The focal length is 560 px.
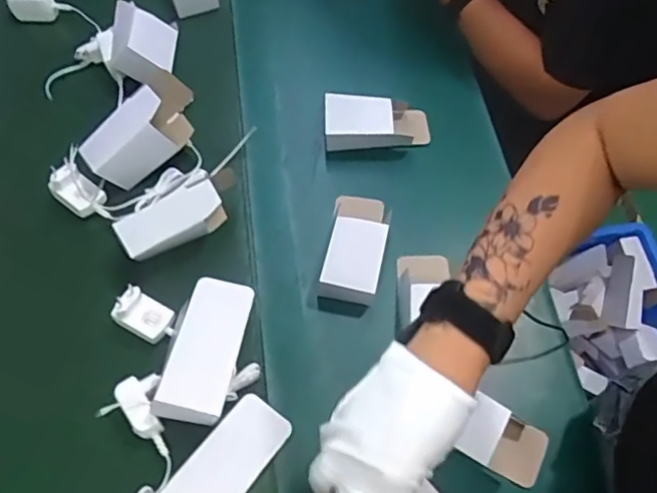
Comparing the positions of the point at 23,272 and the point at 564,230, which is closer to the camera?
the point at 564,230

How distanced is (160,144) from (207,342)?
25.7cm

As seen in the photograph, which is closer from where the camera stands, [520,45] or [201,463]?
[201,463]

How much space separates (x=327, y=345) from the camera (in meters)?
0.65

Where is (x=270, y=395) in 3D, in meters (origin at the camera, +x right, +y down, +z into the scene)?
(-0.062, 0.162, 0.615)

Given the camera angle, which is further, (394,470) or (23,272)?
(23,272)

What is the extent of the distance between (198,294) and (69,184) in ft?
0.73

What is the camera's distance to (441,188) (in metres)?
0.77

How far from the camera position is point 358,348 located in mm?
649

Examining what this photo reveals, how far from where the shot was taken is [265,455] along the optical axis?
0.55m

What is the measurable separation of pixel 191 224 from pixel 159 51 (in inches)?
11.41

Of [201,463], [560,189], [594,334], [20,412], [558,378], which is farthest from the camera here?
[594,334]

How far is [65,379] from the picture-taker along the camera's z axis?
29.49 inches

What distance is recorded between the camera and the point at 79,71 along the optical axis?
815 mm

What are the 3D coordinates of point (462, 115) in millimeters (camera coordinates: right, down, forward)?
(187, -180, 770)

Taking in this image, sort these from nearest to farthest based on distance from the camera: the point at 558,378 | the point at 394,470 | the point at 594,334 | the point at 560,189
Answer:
the point at 394,470 → the point at 560,189 → the point at 558,378 → the point at 594,334

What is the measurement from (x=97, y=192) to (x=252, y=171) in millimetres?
190

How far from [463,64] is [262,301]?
18.20 inches

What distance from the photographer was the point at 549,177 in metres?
0.41

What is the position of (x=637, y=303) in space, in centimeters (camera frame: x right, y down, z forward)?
(62.2, 11.4, 109.7)

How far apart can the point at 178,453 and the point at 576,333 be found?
2.723ft

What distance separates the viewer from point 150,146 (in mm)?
697

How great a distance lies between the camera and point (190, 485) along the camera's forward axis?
54.2 cm
